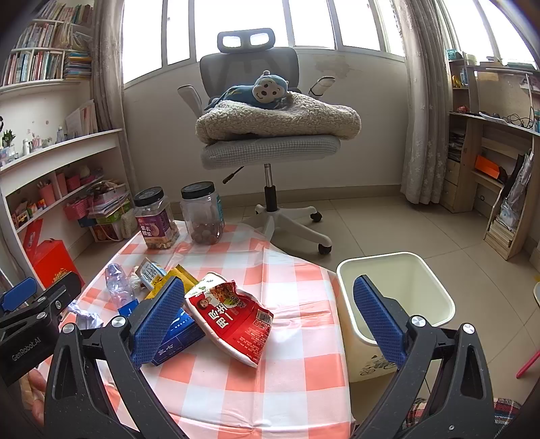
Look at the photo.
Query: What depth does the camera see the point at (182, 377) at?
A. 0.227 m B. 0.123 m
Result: A
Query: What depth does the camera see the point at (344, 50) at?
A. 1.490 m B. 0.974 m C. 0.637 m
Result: B
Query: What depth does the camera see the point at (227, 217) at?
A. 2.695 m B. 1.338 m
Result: B
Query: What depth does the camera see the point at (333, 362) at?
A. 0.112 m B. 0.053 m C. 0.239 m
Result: C
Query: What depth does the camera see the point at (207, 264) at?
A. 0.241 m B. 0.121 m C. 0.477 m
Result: C
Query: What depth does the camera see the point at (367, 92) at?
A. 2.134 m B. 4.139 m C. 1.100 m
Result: C
